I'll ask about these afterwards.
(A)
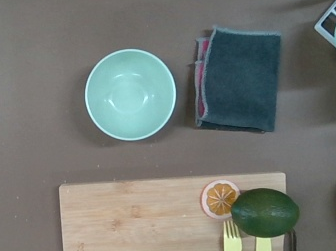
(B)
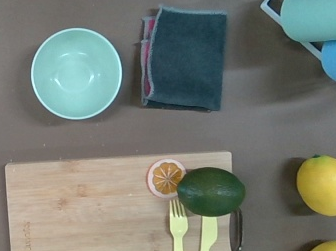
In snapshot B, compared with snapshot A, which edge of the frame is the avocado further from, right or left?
Right.
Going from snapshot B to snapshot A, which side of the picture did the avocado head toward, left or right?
Right.
